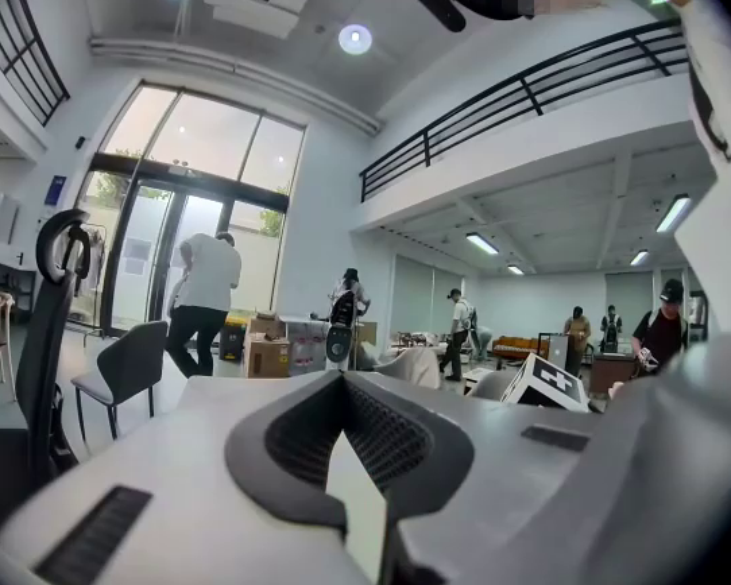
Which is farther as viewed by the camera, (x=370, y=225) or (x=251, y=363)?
(x=370, y=225)

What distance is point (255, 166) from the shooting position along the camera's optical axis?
9.587ft

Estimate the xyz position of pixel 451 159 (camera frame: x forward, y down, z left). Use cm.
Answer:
(216.0, -161.0, -110.2)

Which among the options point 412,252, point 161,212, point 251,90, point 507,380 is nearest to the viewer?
point 507,380

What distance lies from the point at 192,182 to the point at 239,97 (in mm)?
2030

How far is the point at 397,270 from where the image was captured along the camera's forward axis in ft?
15.23

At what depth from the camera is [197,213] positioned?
2.40 m

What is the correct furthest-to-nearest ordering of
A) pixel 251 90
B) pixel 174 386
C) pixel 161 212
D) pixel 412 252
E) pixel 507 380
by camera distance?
pixel 412 252 → pixel 251 90 → pixel 161 212 → pixel 174 386 → pixel 507 380

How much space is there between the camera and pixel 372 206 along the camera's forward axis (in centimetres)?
328.0

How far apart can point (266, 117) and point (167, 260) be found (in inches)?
130.56

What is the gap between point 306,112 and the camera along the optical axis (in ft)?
10.13

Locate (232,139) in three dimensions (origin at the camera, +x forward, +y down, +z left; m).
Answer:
(2.600, -2.740, 2.338)

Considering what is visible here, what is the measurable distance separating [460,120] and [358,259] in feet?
9.44

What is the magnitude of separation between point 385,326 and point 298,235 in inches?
100.66

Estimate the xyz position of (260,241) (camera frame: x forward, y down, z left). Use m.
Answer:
(3.077, -0.837, 1.749)

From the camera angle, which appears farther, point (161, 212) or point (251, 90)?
point (251, 90)

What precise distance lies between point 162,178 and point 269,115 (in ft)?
7.96

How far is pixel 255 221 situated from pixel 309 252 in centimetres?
108.8

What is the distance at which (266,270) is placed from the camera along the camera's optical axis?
3128mm

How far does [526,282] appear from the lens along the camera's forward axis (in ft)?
17.63

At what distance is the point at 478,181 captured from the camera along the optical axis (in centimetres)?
193.6

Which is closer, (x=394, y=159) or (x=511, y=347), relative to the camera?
(x=394, y=159)

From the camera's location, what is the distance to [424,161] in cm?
259.1
